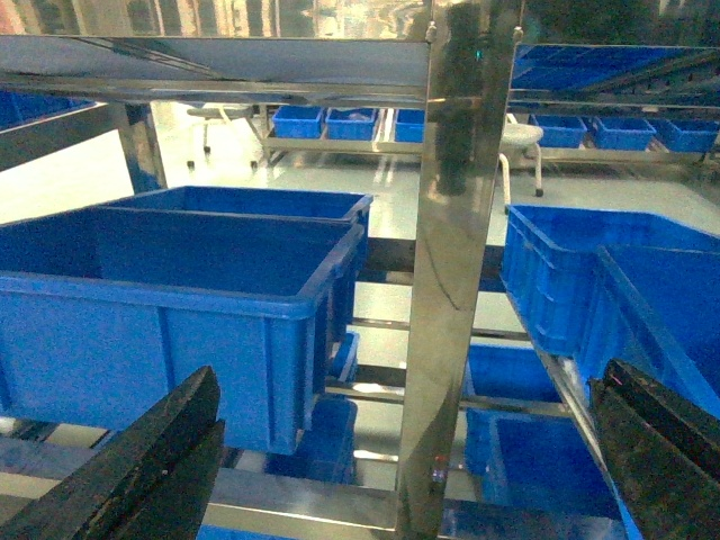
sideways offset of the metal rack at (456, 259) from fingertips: Right 1.6 inches
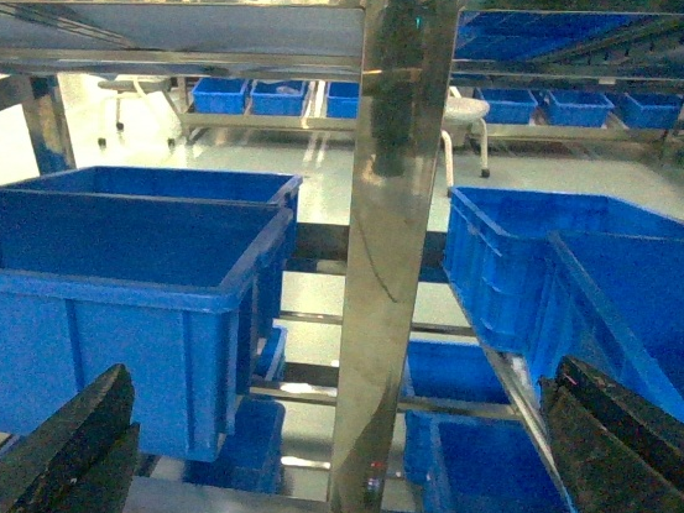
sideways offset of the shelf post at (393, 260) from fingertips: Right 1.6 inches
